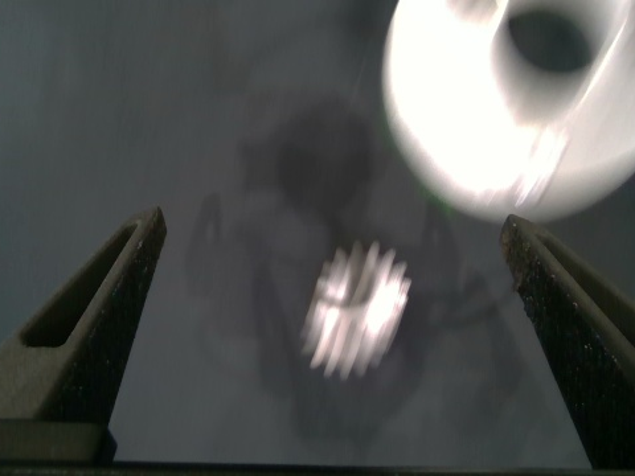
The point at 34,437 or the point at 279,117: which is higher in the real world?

point at 34,437

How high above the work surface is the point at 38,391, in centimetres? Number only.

14.4

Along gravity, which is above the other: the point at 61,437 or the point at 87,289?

point at 61,437

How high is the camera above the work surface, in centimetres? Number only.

20.4

